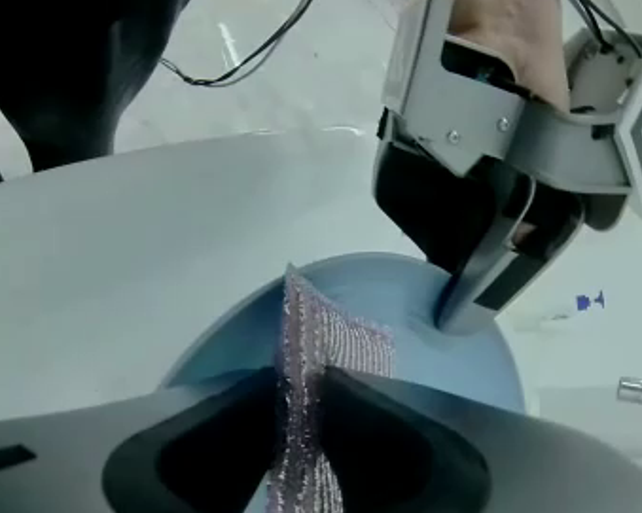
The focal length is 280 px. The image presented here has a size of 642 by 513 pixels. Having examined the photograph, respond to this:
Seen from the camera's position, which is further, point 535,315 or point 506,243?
point 535,315

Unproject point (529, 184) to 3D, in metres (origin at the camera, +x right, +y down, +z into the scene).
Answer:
(0.089, -0.029, 0.106)

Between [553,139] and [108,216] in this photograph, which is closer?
[553,139]

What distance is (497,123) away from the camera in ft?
0.299

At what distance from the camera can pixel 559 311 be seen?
0.495m

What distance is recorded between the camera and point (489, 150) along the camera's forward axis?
9.8cm

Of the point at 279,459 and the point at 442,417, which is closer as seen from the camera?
the point at 442,417

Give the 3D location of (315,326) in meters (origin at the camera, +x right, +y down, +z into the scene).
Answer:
(-0.002, 0.029, 0.118)

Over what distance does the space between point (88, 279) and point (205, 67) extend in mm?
1404

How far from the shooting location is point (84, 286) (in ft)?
0.568

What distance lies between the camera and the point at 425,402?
0.076 m

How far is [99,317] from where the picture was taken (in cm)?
17.8

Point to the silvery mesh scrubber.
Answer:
(319,356)

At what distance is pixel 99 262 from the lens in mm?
181

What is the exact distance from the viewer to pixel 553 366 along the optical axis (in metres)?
0.460

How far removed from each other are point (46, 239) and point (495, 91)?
276 millimetres

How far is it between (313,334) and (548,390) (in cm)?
57.7
